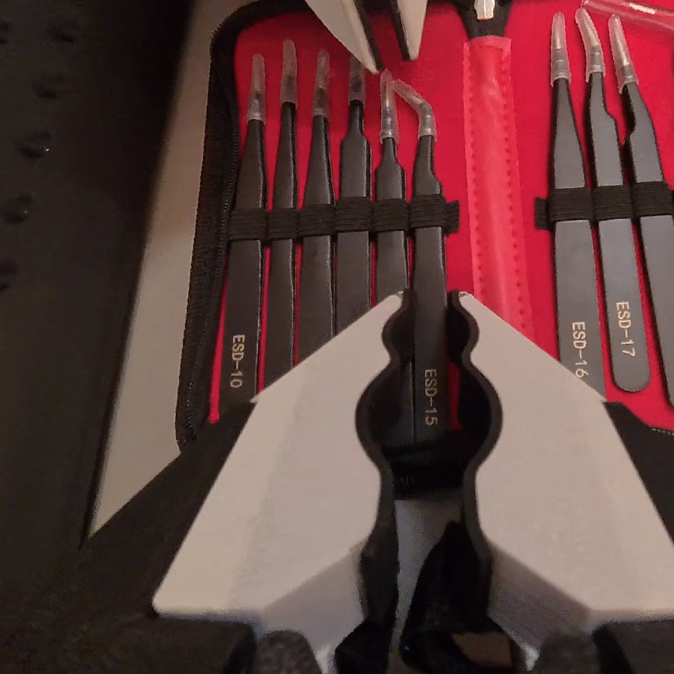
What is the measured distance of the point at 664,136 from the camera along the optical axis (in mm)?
154

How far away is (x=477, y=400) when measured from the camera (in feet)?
0.328

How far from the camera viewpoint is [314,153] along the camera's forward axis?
178 millimetres

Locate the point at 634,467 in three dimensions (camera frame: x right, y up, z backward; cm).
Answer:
(4.4, -1.9, -7.5)

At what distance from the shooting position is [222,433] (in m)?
0.092

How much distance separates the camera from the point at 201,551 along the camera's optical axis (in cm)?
7.3

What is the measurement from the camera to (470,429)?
106 millimetres

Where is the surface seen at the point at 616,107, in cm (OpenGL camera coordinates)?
(8.8, 7.2, -16.1)

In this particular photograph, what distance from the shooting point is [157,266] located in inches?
7.52

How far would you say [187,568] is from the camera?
0.071m

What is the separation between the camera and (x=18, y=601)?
0.152 meters

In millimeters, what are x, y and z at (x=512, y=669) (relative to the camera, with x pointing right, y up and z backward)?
(45, -83, -130)
